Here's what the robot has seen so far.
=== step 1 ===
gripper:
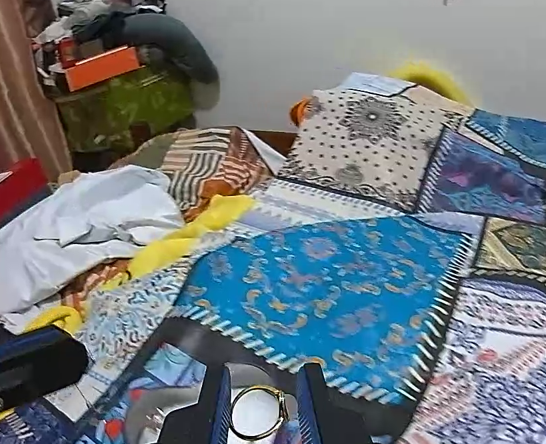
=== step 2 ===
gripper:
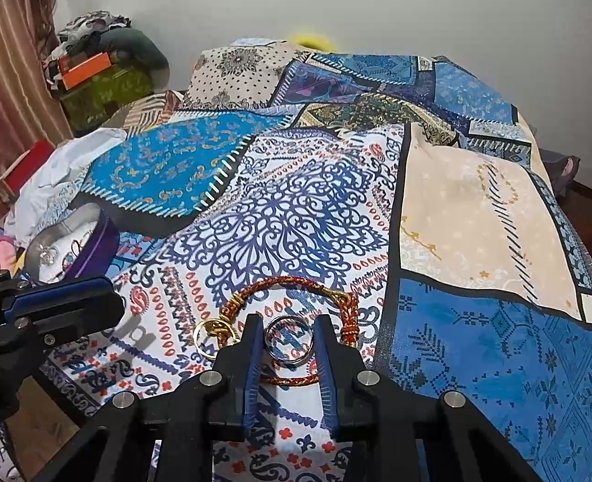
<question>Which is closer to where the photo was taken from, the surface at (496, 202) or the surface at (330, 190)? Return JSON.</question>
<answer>{"estimate": "surface at (330, 190)"}</answer>
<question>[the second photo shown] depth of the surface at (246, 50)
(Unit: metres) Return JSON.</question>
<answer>{"estimate_m": 0.546}</answer>
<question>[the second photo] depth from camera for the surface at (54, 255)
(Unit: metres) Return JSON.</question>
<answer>{"estimate_m": 0.195}</answer>
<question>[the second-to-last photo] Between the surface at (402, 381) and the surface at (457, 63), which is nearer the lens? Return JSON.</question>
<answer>{"estimate": "surface at (402, 381)"}</answer>
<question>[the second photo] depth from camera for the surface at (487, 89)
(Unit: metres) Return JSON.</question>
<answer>{"estimate_m": 0.492}</answer>
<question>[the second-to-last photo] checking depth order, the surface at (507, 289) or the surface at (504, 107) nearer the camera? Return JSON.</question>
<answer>{"estimate": "surface at (507, 289)"}</answer>
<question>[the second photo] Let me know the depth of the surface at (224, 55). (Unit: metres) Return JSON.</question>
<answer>{"estimate_m": 0.547}</answer>
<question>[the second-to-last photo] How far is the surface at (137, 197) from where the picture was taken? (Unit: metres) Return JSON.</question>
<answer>{"estimate_m": 0.927}</answer>
